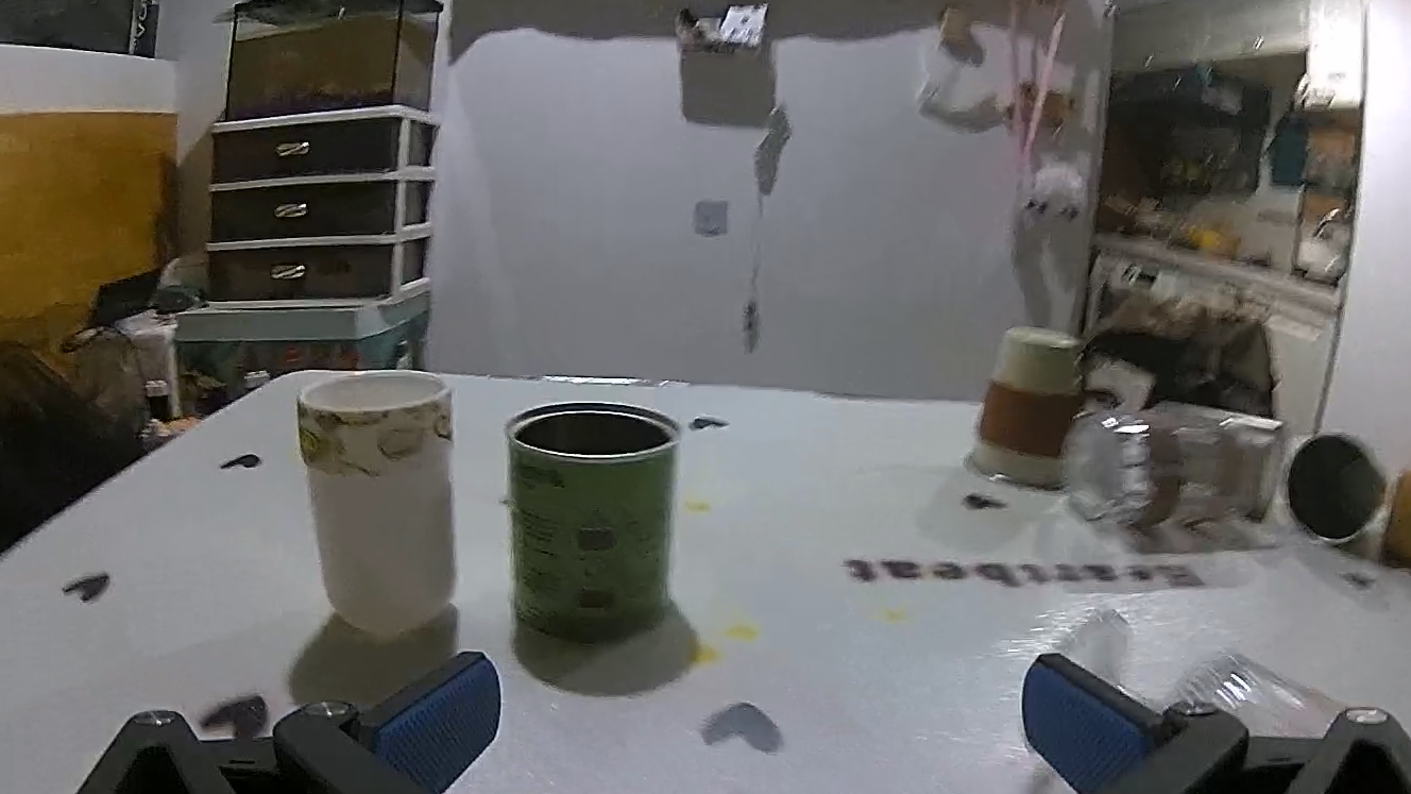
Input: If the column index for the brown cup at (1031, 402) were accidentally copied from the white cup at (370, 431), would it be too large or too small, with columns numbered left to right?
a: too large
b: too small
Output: b
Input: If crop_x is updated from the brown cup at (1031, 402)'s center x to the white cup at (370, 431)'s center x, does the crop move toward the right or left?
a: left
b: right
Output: a
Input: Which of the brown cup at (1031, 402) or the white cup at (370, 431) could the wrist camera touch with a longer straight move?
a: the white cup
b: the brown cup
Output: b
